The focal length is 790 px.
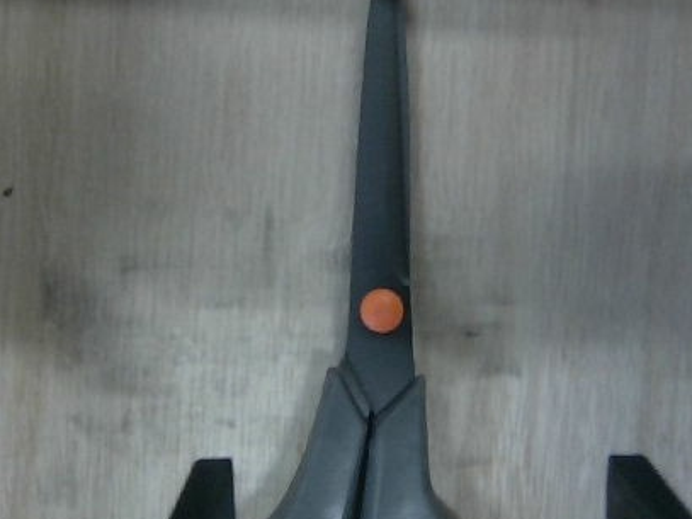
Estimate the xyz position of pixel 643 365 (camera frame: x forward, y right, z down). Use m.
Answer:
(0.196, 0.074, 0.026)

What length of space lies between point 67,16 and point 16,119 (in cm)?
2.6

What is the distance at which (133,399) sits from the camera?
0.187 m

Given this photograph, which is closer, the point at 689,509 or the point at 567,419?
the point at 689,509

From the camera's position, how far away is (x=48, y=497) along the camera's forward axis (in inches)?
7.40

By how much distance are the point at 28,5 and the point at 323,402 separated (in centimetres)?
11.4

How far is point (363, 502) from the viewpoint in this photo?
18.8 centimetres

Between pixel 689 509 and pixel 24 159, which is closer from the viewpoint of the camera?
pixel 689 509

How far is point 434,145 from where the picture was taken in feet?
0.611

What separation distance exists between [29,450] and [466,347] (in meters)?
0.105

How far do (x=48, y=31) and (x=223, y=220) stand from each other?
5.8cm

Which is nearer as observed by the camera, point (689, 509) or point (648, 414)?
point (689, 509)

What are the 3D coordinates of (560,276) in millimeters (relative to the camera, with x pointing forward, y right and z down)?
(192, 52, 4)

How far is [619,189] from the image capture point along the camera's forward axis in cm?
19.1

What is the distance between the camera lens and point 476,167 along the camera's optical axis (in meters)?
0.188

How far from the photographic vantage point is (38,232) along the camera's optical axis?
182 millimetres

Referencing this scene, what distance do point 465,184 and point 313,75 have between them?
44 millimetres

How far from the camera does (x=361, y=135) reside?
183 mm

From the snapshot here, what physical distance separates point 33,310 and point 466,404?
0.104m

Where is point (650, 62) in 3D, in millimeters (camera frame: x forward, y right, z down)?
(189, 75, -48)

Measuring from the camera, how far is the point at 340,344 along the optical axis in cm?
19.0
